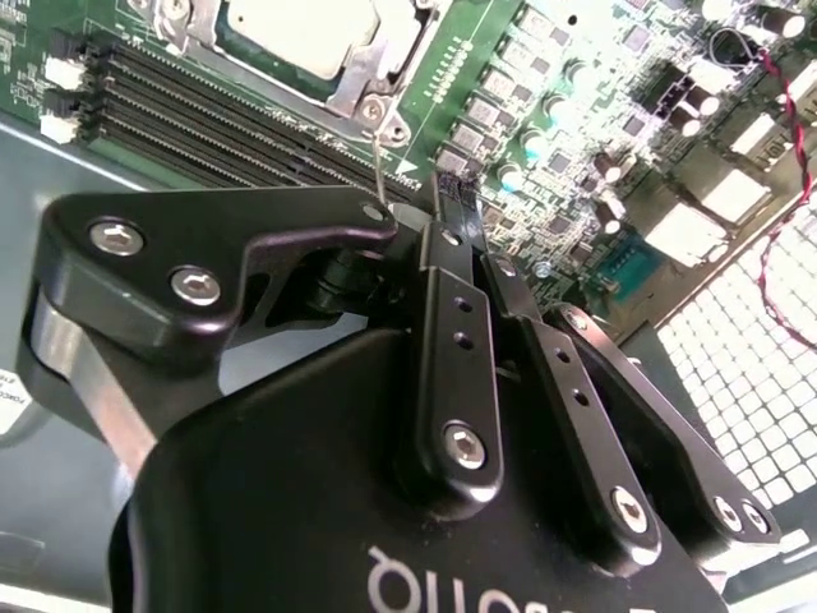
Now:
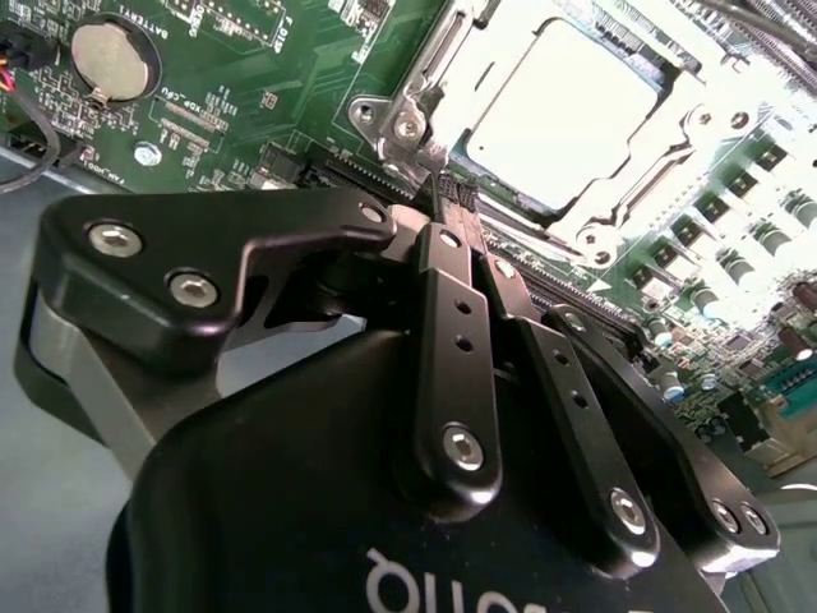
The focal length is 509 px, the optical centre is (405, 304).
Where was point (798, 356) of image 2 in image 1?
[608, 230]
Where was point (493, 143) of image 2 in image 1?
[250, 12]
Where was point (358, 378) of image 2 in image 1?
on the gripper
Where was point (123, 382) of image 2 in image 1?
on the gripper
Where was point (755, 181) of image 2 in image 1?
[510, 40]
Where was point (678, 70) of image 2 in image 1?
out of view
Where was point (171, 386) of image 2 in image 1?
on the gripper
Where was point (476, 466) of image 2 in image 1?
on the gripper
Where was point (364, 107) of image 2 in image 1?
out of view
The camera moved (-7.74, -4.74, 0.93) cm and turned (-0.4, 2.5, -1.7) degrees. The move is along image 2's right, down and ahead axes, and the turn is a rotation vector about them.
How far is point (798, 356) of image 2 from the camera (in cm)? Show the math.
In image 1: (608, 230)
Lens distortion: small
Without the rotation = (608, 230) rotated by (0.4, -2.5, 1.7) degrees = (585, 233)
Disparity in x = 585 - 798 = -213 px
Pixels from centre = 585 - 405 = 180 px
Depth = (focal length * move right - pixels from centre * move ahead) / disparity = (509 * (-7.74) - 180 * 0.93) / (-213) = (-3939.66 - 167.4) / (-213) = -4107.06 / (-213) = 19.3 cm
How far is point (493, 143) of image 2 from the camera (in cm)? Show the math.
In image 1: (250, 12)
Lens distortion: small
Without the rotation = (250, 12) rotated by (0.4, -2.5, 1.7) degrees = (234, -2)
Disparity in x = 234 - 493 = -259 px
Pixels from centre = 234 - 405 = -171 px
Depth = (focal length * move right - pixels from centre * move ahead) / disparity = (509 * (-7.74) - (-171) * 0.93) / (-259) = (-3939.66 - (-159.03)) / (-259) = -3780.63 / (-259) = 14.6 cm
